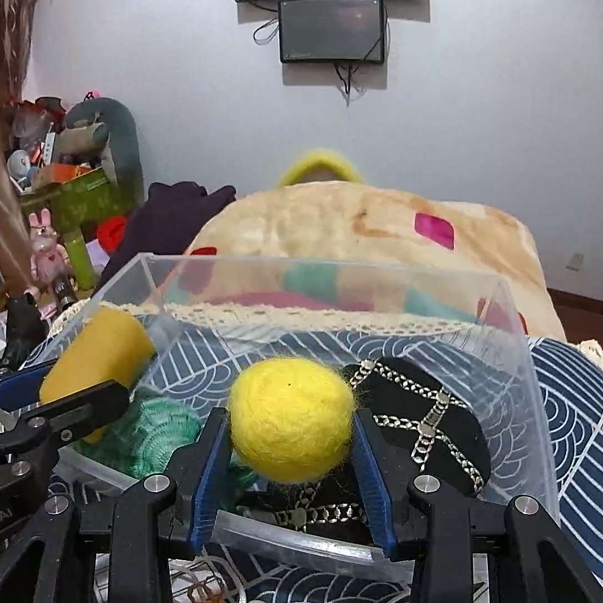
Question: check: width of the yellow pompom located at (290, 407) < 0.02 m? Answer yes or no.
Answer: No

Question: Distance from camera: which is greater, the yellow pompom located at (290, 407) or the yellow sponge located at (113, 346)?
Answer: The yellow sponge

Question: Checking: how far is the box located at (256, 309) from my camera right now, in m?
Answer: 0.262 m

